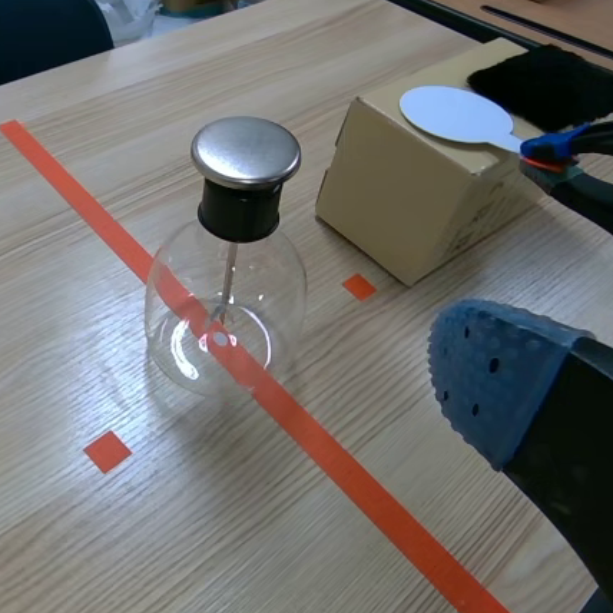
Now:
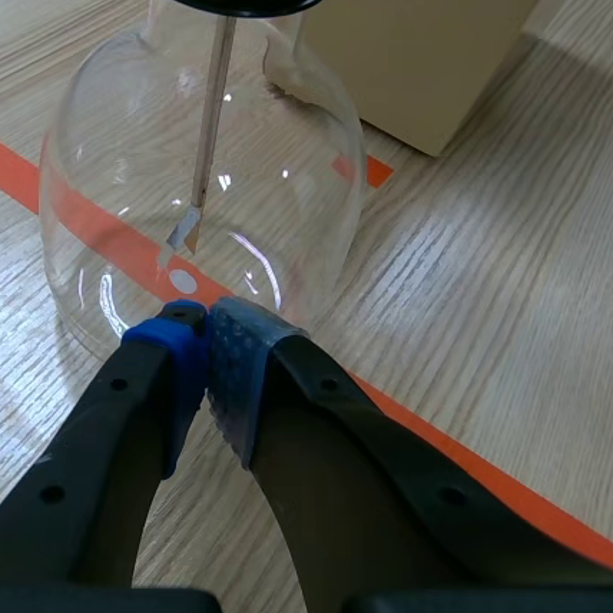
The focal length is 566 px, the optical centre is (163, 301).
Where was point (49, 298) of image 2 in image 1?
[144, 336]
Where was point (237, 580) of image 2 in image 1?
[206, 491]
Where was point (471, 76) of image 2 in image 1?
[427, 241]
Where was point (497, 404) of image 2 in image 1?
[385, 442]
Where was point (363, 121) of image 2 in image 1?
[369, 252]
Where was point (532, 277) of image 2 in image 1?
hidden
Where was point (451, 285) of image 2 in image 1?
[386, 369]
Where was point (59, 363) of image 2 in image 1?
[143, 370]
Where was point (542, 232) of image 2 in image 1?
hidden
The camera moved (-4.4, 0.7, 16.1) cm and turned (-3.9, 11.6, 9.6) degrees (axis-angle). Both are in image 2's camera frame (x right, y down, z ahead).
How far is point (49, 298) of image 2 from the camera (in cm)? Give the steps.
Match in image 1: (144, 336)
Lens distortion: small
Without the rotation = (144, 336) rotated by (3.9, -11.6, -9.6) degrees = (31, 310)
Shift in x = 31 − 49 = -18 px
Pixels from centre = 31 − 163 = -132 px
Depth = (focal length × move right − pixels from centre × move ahead) / shift = (566 × (-4.4) − (-132) × 16.1) / (-18) = (-2490.4 − (-2125.2)) / (-18) = -365.2 / (-18) = 20.3 cm
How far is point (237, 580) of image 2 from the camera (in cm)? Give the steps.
Match in image 1: (206, 491)
Lens distortion: small
Without the rotation = (206, 491) rotated by (3.9, -11.6, -9.6) degrees = (119, 449)
Shift in y = 449 − 580 = -131 px
Pixels from centre = 449 − 301 = 148 px
Depth = (focal length × move down − pixels from centre × move ahead) / shift = (566 × 0.7 − 148 × 16.1) / (-131) = (396.2 − 2382.8) / (-131) = -1986.6 / (-131) = 15.2 cm
